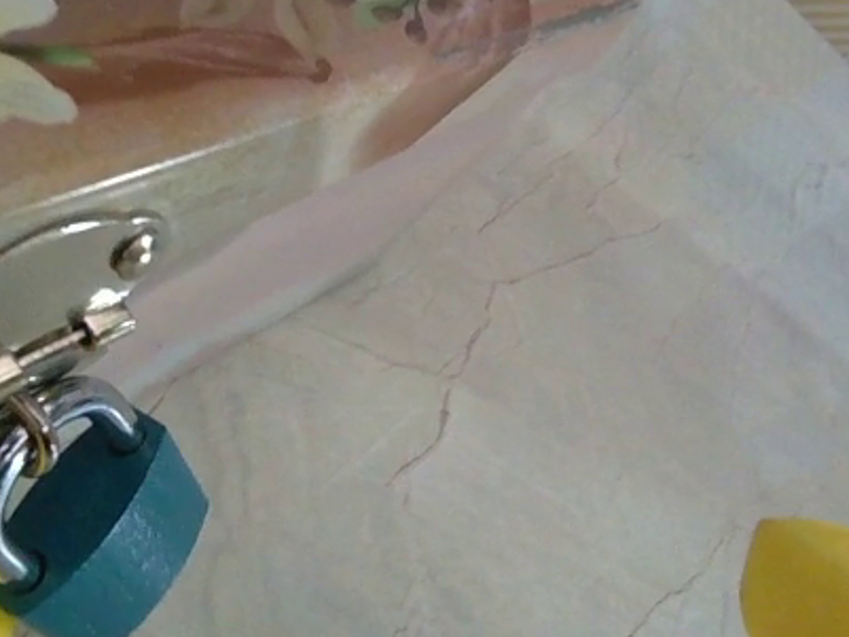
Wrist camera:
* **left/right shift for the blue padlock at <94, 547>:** Left 2.8 cm.
